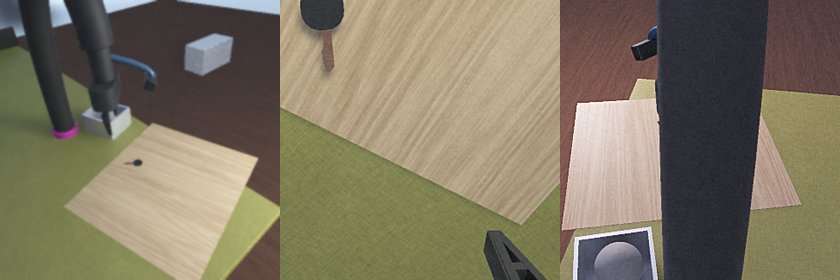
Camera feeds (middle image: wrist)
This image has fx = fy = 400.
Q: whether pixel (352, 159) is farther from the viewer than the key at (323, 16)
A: yes
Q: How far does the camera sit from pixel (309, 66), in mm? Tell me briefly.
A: Pixel (309, 66) appears at a camera distance of 253mm.
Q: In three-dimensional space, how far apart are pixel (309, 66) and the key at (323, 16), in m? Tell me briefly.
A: Taking depth into account, pixel (309, 66) and the key at (323, 16) are 0.034m apart.
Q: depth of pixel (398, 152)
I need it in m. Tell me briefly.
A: Pixel (398, 152) has a depth from the camera of 0.297m.
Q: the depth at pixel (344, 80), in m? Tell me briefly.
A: In this image, the depth of pixel (344, 80) is roughly 0.263m.
